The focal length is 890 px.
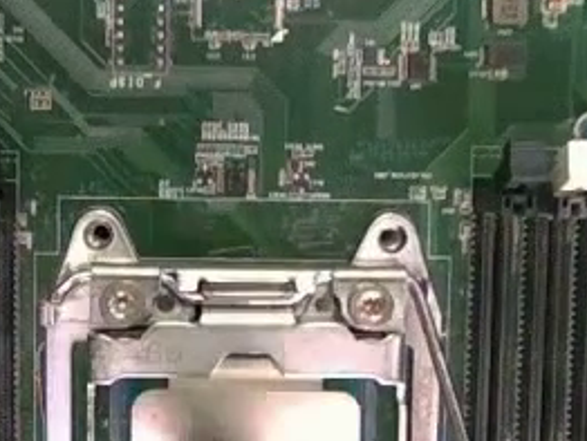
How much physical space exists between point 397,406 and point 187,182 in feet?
0.196

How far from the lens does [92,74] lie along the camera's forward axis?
168mm

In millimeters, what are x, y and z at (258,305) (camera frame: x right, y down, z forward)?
(-7, 16, 169)

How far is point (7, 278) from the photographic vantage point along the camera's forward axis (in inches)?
6.50

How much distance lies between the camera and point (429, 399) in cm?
17.9

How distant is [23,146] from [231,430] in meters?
0.068

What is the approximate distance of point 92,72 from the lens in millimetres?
168

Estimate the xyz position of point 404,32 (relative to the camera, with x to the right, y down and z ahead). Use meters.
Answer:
(0.021, -0.037, 0.175)

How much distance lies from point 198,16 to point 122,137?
0.091 feet

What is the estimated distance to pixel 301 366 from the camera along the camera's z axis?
0.170 m

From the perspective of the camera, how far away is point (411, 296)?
0.176 metres

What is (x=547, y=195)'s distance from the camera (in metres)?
0.172

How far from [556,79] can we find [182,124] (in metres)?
0.074

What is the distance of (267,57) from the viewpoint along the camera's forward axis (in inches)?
6.78

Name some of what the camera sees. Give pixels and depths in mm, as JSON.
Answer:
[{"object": "cpu", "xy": [249, 433], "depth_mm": 169}, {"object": "green motherboard", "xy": [200, 23], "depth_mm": 170}]
